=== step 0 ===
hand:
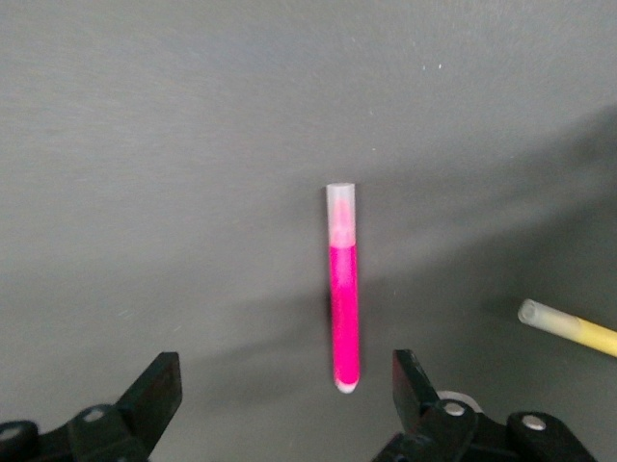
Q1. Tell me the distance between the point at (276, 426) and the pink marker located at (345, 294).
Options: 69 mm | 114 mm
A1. 114 mm

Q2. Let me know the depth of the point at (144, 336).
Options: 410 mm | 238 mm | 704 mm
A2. 238 mm

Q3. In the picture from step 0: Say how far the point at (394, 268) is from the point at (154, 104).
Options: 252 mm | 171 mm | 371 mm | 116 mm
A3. 171 mm

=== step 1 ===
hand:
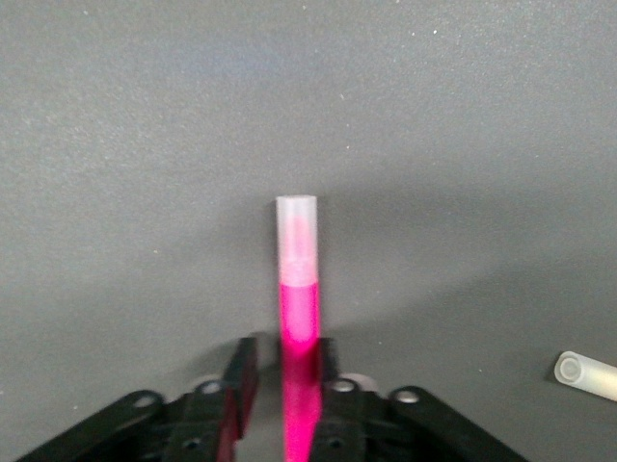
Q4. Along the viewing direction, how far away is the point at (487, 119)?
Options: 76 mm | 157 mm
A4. 157 mm

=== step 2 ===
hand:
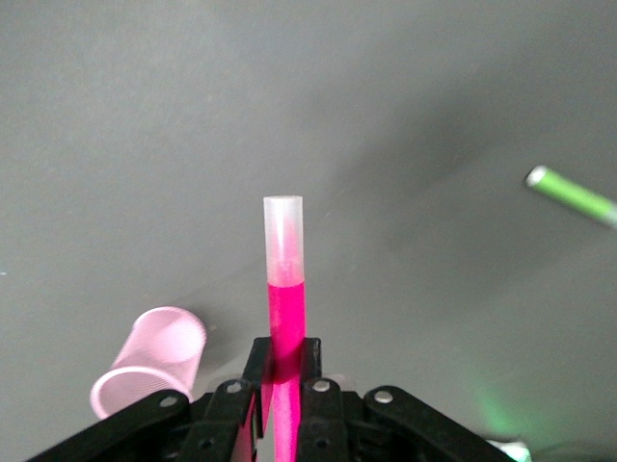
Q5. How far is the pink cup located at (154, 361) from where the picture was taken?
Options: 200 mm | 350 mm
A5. 350 mm

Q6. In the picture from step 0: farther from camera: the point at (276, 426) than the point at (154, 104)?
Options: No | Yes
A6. Yes

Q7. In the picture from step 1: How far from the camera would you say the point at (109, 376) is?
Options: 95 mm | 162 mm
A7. 162 mm

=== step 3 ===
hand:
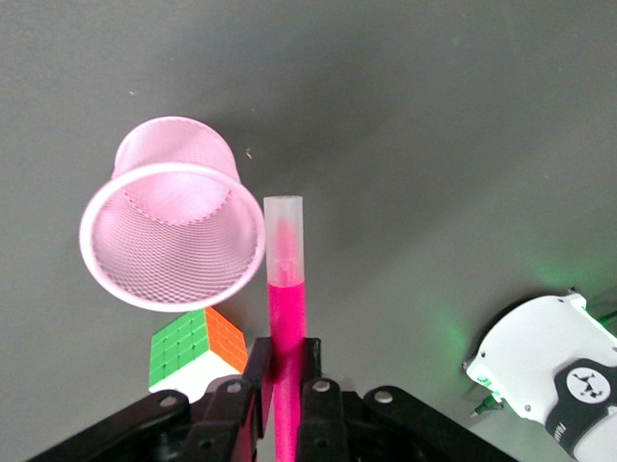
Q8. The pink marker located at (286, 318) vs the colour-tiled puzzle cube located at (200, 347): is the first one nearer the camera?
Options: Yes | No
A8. Yes

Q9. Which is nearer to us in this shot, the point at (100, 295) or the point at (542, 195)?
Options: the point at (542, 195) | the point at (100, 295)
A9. the point at (100, 295)

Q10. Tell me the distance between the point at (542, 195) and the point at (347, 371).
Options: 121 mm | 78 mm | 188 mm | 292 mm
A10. 292 mm

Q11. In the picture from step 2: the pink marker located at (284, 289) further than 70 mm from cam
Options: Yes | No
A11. Yes

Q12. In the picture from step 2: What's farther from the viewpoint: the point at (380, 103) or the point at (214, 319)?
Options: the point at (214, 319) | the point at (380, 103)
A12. the point at (214, 319)

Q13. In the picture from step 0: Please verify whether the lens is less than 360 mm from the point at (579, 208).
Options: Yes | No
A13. Yes

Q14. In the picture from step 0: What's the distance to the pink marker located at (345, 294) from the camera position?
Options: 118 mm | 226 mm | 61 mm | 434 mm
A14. 226 mm

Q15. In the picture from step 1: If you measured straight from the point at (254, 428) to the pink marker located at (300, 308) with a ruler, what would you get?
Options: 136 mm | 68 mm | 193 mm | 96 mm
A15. 68 mm

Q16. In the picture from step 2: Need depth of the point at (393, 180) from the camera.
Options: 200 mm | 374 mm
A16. 374 mm

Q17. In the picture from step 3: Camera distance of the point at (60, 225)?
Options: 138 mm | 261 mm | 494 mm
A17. 261 mm

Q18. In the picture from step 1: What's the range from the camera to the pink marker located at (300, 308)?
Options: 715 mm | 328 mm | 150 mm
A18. 150 mm

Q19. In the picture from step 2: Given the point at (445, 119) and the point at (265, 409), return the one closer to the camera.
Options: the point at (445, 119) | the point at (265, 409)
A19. the point at (265, 409)

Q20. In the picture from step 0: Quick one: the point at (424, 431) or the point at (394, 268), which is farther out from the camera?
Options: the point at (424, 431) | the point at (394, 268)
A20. the point at (394, 268)

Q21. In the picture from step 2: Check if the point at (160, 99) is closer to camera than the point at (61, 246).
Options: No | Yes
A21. Yes

